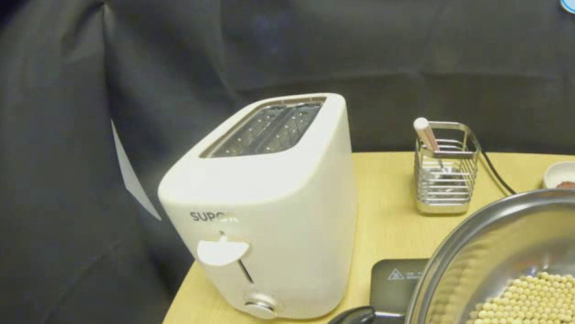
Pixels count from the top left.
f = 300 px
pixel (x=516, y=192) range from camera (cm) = 36
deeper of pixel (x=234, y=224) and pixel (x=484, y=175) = pixel (x=484, y=175)
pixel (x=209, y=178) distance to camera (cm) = 20
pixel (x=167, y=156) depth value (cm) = 66
